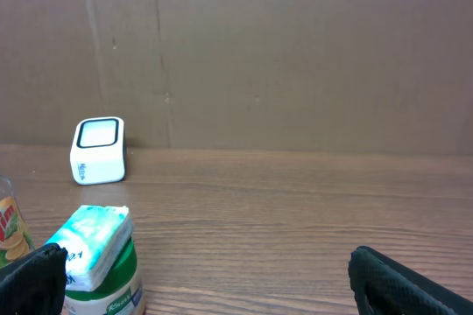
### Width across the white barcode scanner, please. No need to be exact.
93 mm.

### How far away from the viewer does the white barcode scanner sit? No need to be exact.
491 mm.

